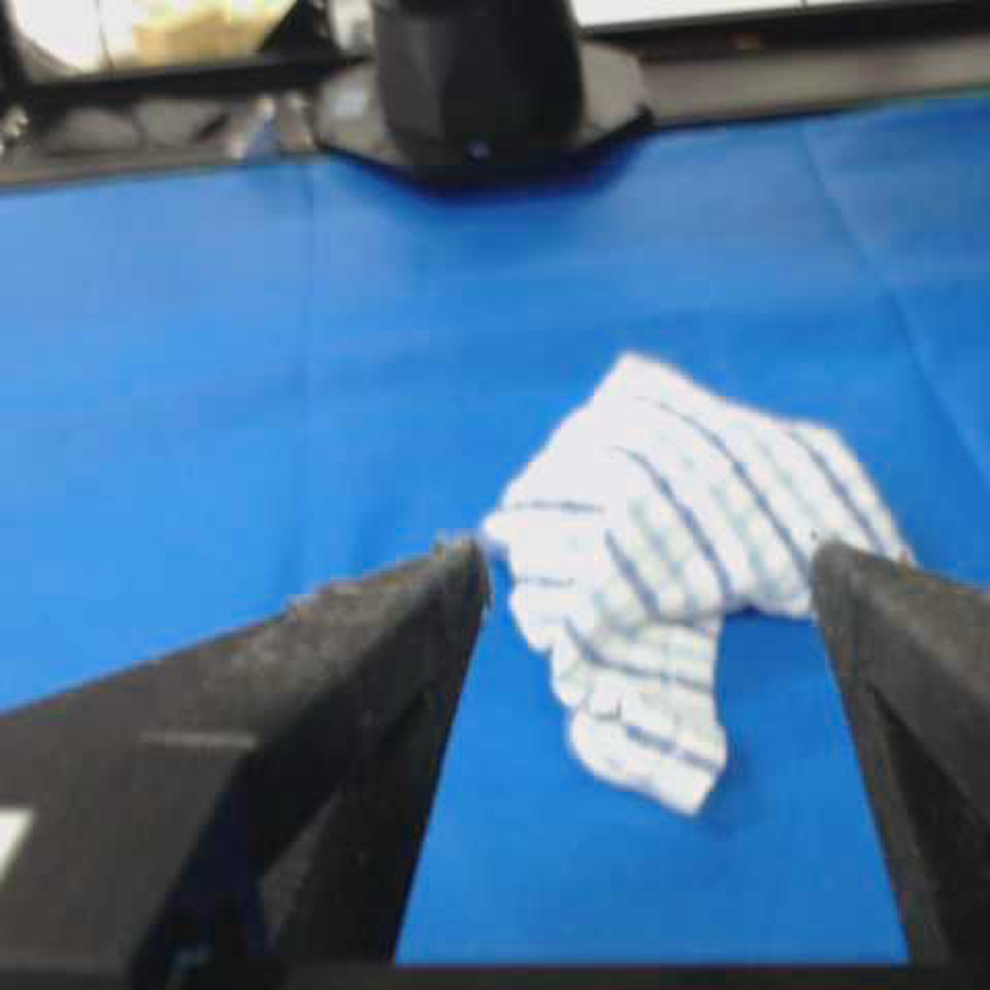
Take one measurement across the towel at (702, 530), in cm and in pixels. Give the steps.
Actual span ≈ 13.1 cm
Edges: (559, 698), (795, 422)
Span in pixels = √((795 - 559)² + (698 - 422)²) = 363 px
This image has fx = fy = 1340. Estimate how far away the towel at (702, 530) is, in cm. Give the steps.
Depth = focal length · actual span / span in pixels = 1340 · 13.1 / 363 = 48.4 cm
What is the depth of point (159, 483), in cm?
56.9
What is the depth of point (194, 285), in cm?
69.6
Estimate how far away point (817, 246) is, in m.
0.708
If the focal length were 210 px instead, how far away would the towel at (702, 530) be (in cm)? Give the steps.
Depth = focal length · actual span / span in pixels = 210 · 13.1 / 363 = 7.6 cm
